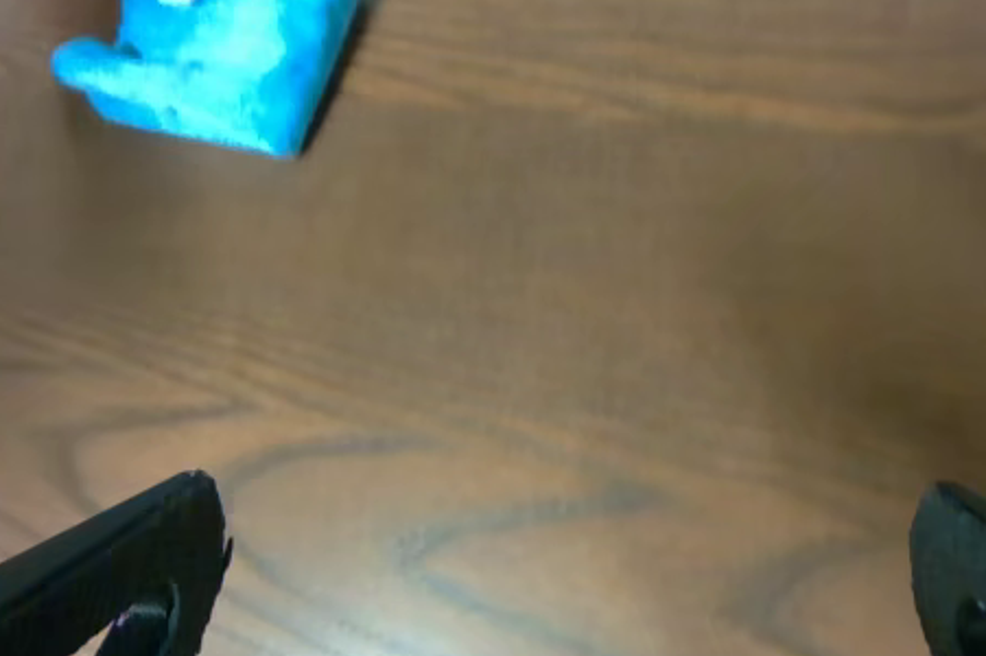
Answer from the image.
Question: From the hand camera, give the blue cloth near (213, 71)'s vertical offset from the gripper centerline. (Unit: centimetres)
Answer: Estimate: 1.3 centimeters up.

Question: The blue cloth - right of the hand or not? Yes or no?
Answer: no

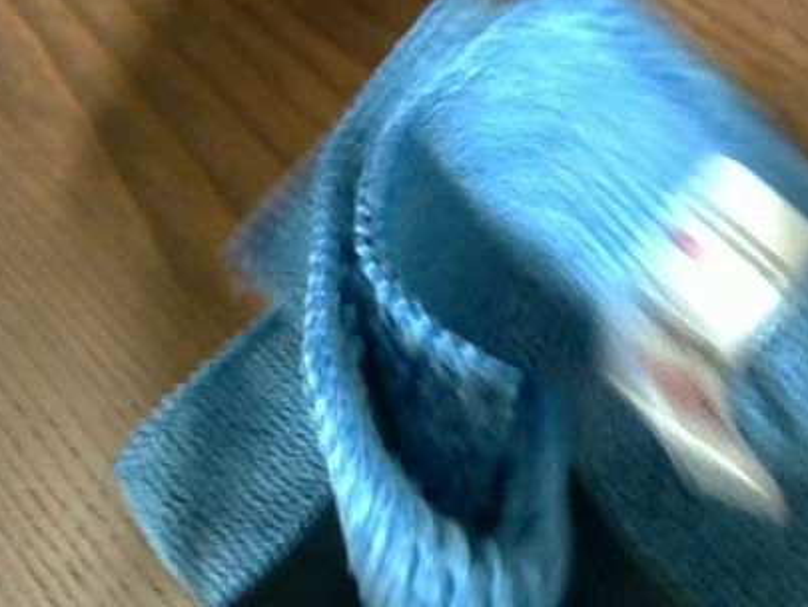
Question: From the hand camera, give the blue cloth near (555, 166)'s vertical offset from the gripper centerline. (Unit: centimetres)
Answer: Estimate: 3.0 centimeters up.

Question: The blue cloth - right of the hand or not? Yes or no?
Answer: yes

